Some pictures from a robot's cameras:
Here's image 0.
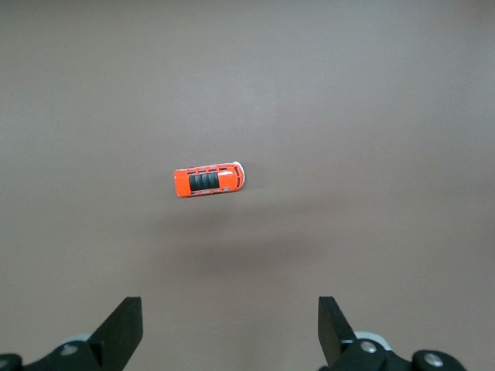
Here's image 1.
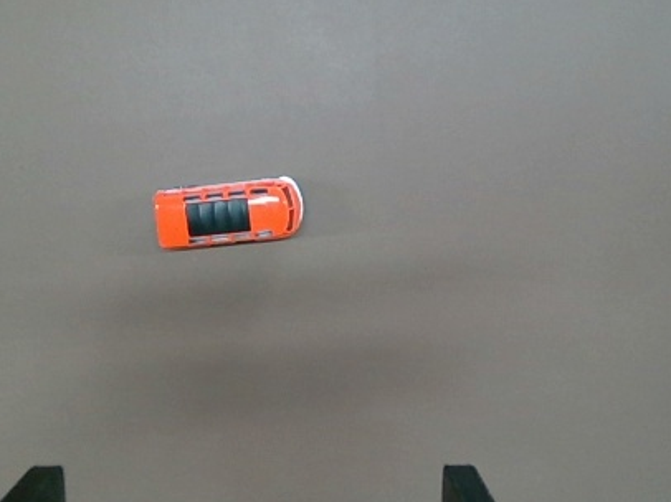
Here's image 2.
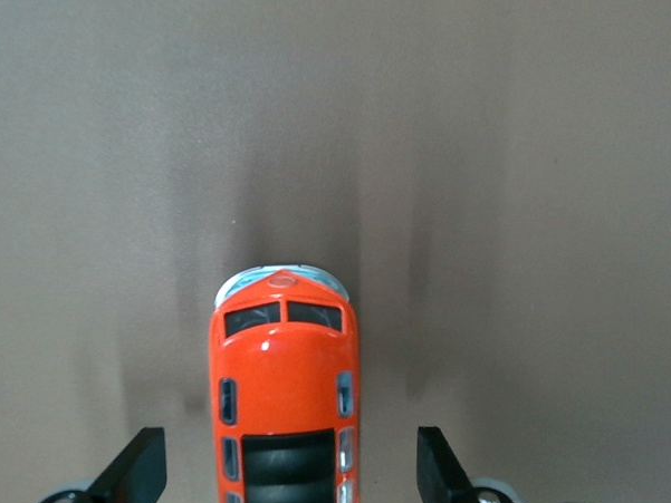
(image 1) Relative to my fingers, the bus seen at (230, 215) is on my left.
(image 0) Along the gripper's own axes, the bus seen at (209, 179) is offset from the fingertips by 2.3 inches left, 1.9 inches up and 13.8 inches forward.
